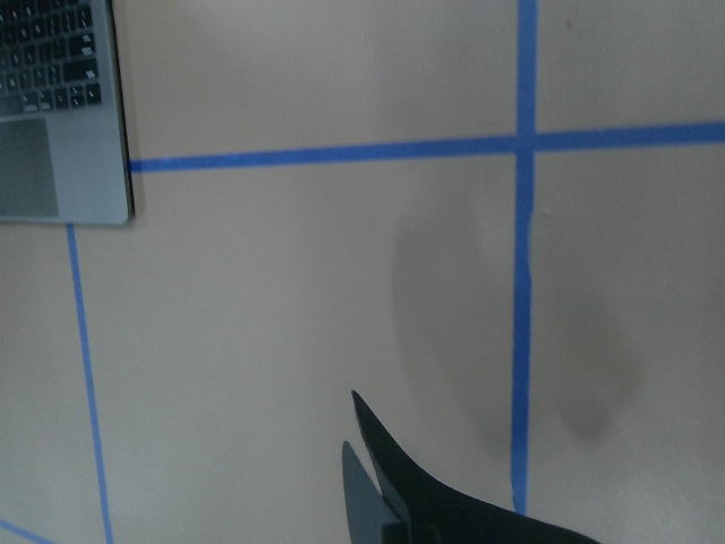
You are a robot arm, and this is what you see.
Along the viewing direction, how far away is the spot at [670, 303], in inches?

It's 10.6 inches away.

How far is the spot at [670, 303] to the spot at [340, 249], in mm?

Roughly 193 millimeters in a straight line.

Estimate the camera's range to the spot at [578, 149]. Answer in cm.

Looks like 27.5 centimeters.

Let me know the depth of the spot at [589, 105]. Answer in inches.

The depth is 10.6 inches.

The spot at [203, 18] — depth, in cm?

It's 36.0 centimeters away.

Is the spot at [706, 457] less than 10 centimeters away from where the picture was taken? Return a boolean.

False

